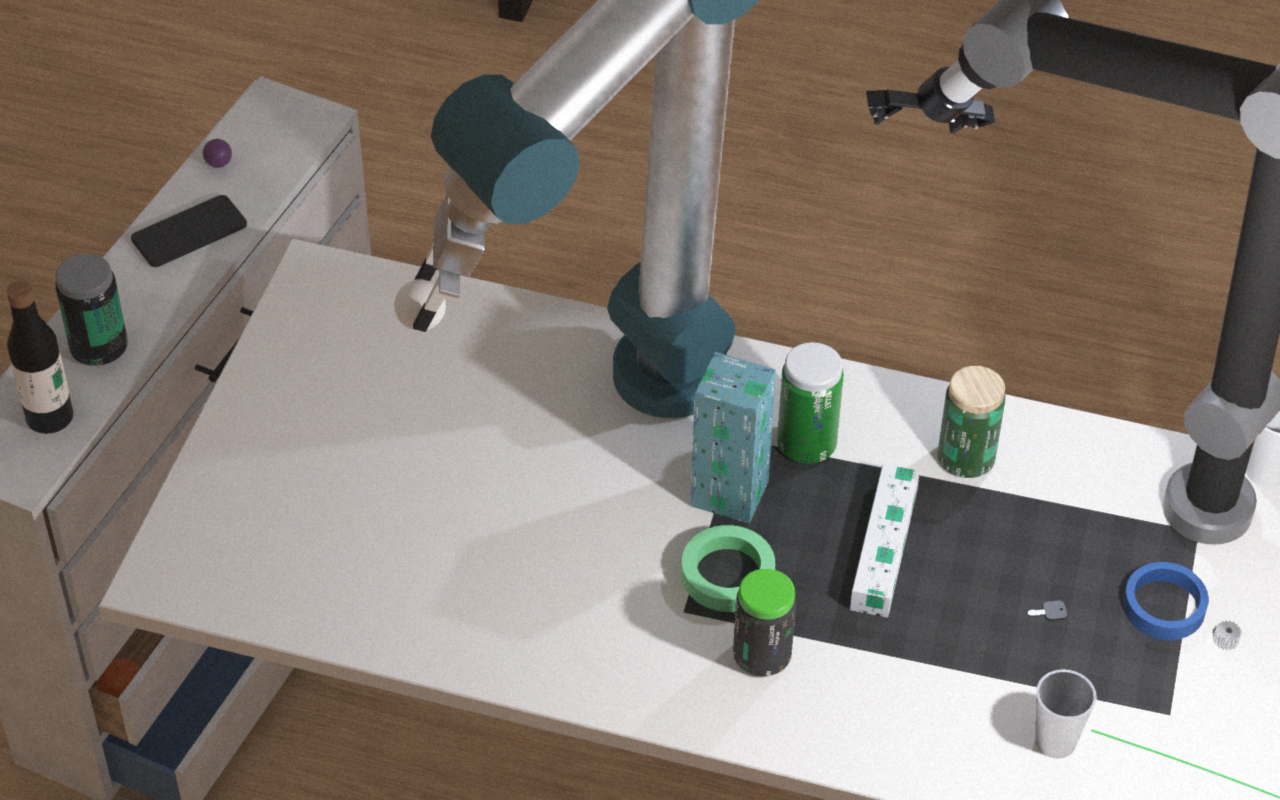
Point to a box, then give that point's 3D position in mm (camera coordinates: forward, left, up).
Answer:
(884, 540), at (3143, -286, -164)

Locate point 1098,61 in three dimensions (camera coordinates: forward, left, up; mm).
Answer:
(2860, -487, 360)

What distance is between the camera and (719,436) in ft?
10.194

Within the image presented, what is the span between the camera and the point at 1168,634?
309.0 cm

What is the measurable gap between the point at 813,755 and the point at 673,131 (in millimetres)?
712

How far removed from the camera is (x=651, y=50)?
9.255 feet

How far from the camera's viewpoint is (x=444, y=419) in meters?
3.310

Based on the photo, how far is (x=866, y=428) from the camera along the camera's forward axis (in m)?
3.306

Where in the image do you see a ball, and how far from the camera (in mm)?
(414,303), 2947 mm

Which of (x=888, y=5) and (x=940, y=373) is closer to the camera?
(x=940, y=373)

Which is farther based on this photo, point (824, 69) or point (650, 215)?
point (824, 69)

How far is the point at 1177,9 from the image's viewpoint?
16.140 feet

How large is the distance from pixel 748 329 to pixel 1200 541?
1330 millimetres

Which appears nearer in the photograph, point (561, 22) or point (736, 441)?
point (736, 441)

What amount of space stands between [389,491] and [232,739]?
72.4cm

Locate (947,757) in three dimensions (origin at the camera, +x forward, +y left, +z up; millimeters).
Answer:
(2992, -342, -397)

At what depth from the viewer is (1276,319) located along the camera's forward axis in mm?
2939

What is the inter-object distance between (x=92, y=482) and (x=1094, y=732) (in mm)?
1282

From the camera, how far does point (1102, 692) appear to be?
305.0 cm
